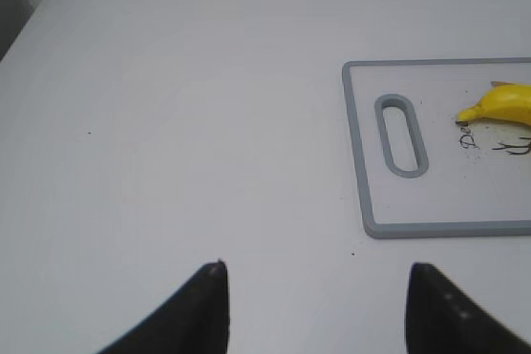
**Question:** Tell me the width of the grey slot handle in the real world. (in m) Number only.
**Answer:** 0.041

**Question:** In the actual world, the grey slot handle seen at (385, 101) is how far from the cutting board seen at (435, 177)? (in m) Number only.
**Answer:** 0.109

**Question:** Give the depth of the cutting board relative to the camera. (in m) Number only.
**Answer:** 0.425

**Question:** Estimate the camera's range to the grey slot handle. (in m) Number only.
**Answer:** 0.490

